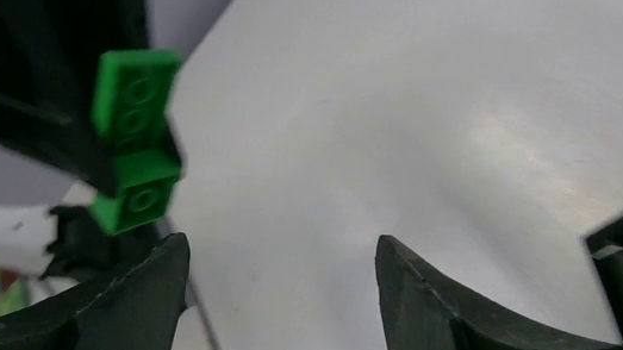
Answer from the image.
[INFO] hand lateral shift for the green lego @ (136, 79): Left by 6.3 centimetres
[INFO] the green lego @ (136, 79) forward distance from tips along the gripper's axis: 7.8 centimetres
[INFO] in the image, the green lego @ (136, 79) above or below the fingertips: Above
